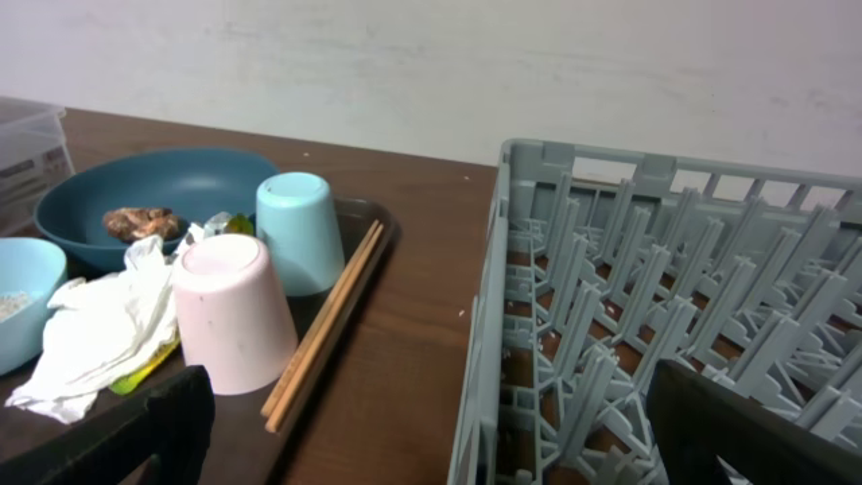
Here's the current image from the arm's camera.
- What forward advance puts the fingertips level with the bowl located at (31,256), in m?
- Approx. 0.214 meters.
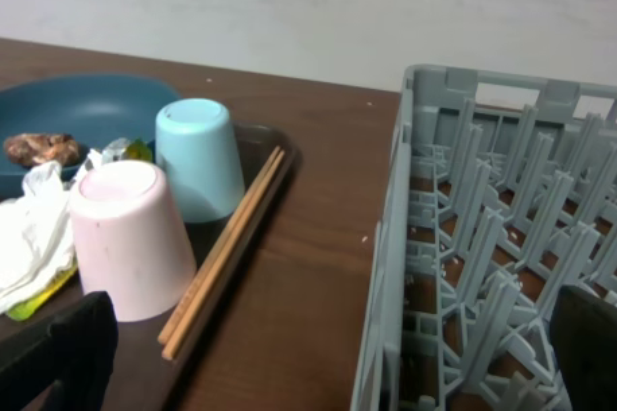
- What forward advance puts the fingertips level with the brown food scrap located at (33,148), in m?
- Approx. 0.292 meters.
